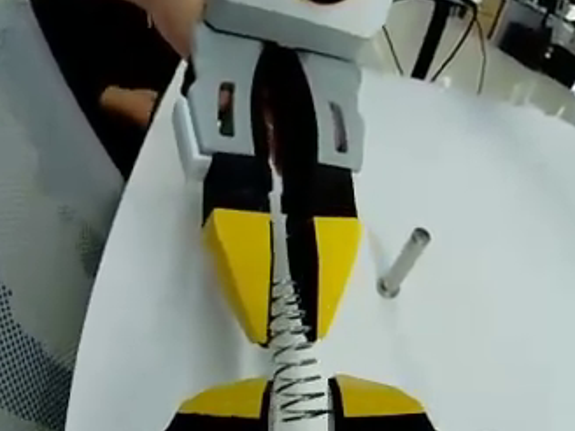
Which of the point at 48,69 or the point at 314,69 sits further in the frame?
the point at 48,69

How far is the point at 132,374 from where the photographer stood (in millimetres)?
179

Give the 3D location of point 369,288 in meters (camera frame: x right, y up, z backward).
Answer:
(0.055, -0.049, -0.245)

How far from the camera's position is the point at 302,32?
0.146 metres

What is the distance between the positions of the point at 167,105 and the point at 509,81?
374.4cm

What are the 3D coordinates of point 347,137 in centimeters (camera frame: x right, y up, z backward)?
(2.6, 3.4, -15.7)

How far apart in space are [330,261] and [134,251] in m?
0.156

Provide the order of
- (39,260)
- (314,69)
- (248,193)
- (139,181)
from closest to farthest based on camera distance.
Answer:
1. (248,193)
2. (314,69)
3. (39,260)
4. (139,181)

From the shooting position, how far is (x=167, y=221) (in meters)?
0.260

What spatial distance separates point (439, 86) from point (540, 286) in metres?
0.373

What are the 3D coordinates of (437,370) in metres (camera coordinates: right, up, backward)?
(0.094, -0.097, -0.206)

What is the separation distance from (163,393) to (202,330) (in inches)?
1.77

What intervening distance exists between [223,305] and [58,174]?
0.142 m

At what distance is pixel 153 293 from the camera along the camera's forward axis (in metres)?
0.217

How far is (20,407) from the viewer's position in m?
0.151

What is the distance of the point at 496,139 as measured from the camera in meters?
0.445

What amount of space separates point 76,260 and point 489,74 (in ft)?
12.330

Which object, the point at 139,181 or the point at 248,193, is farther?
the point at 139,181

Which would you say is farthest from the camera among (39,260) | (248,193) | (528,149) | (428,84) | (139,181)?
(428,84)

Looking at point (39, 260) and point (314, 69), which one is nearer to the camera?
point (314, 69)

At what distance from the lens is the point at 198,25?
14.5cm

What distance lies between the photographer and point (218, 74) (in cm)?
14.1

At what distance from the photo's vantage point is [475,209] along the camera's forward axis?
0.327 m
